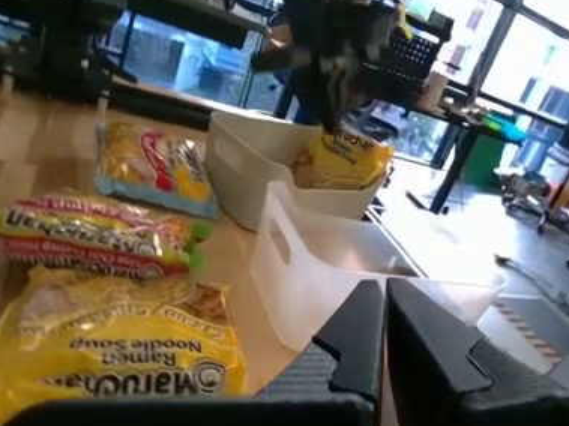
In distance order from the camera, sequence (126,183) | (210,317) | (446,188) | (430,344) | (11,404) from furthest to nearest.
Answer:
(446,188) > (126,183) > (210,317) > (11,404) > (430,344)

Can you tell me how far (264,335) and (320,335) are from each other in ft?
1.003

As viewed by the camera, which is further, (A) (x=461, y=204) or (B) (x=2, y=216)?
(A) (x=461, y=204)

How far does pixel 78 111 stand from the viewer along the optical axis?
657 mm

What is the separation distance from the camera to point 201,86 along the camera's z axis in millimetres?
3445

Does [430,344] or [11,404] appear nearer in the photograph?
[430,344]

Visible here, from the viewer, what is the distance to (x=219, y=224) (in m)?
0.512

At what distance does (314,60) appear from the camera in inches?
20.39

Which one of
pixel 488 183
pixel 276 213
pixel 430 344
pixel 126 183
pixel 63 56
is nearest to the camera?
pixel 430 344

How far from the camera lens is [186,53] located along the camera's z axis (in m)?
3.368

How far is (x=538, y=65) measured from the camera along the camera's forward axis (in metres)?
4.075

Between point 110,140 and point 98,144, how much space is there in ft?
0.112

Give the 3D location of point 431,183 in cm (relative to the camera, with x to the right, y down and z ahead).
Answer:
(125.0, -24.7, 402.7)

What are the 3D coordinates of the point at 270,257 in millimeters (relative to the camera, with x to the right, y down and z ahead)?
(-10, 36, 396)

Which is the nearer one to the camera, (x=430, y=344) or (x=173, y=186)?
(x=430, y=344)

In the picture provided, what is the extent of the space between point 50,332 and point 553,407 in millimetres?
284

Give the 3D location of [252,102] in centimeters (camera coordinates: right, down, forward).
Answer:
(-20.0, -73.1, 328.5)

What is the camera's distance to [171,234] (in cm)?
37.6

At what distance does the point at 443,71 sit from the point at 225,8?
1.982m

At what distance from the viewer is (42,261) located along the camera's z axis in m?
0.327

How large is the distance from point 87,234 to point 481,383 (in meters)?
0.314

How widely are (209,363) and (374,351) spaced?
236mm

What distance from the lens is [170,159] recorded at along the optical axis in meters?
0.526
